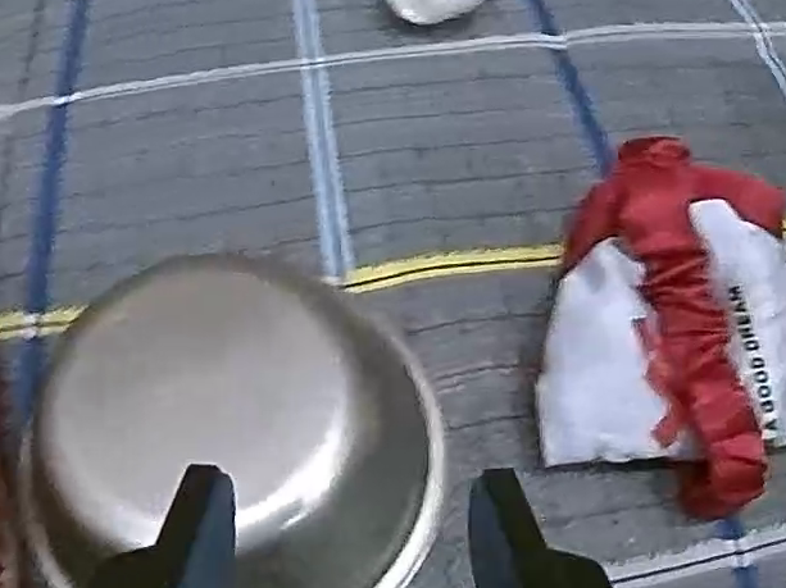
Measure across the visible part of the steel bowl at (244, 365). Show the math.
Real span ≈ 11.1 cm
Edges: (48, 373), (425, 550)
Span in pixels = √((425 − 48)² + (550 − 373)²) = 416 px
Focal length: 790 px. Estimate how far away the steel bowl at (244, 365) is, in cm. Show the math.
Distance from the camera = focal length × real span / span in pixels = 790 × 11.1 / 416 = 21.1 cm
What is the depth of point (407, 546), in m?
0.204
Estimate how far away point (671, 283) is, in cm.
21.7
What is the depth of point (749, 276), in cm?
21.6
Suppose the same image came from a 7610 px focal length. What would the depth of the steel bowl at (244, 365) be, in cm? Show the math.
Distance from the camera = focal length × real span / span in pixels = 7610 × 11.1 / 416 = 203.1 cm
